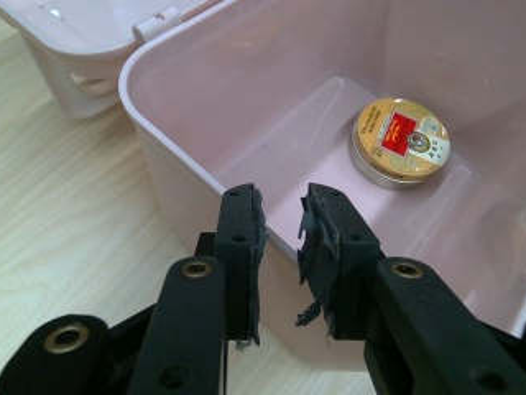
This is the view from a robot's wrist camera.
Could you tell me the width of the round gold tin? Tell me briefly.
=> Something like 67 mm.
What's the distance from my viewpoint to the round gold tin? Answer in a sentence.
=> It's roughly 259 mm from the lens.
